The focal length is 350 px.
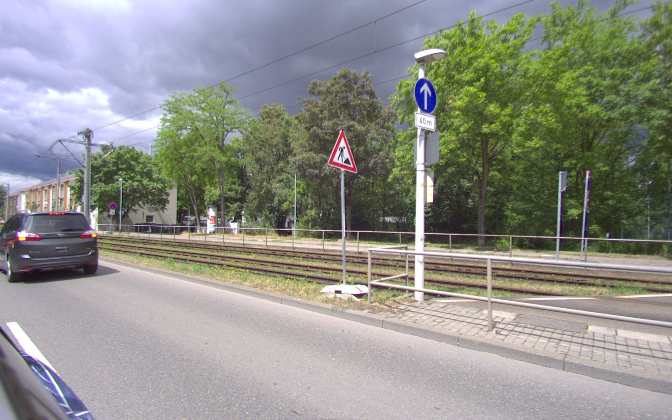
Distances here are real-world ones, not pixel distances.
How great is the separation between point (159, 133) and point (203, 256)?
21620 mm

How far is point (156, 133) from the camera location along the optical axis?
103ft

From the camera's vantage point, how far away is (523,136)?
17277 mm

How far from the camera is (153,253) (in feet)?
53.5

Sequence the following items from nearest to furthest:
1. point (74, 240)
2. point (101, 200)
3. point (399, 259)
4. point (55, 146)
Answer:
1. point (74, 240)
2. point (399, 259)
3. point (55, 146)
4. point (101, 200)

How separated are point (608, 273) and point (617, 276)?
1006 millimetres

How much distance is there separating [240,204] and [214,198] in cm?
432

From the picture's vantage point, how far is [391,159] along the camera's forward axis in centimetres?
2385

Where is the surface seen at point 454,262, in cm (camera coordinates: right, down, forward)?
(445, 187, 1254)

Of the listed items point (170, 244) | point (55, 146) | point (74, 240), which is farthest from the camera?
point (55, 146)

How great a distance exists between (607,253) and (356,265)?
12.3 m

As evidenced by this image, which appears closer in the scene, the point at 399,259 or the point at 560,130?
the point at 399,259

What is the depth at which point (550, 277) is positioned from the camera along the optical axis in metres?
8.65

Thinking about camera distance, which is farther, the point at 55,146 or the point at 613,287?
the point at 55,146

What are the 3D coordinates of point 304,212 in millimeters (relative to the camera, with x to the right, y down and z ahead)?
(-2611, 418, 34767)

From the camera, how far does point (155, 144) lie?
32.5m

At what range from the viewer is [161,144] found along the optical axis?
32925 mm

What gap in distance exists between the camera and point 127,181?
47358 mm

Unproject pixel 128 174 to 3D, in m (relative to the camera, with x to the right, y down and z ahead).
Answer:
(-27.60, -4.62, 47.75)

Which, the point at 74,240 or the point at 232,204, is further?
the point at 232,204

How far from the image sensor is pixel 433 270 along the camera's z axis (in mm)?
10458

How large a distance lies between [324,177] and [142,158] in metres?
38.9

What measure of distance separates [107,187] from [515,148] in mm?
49586
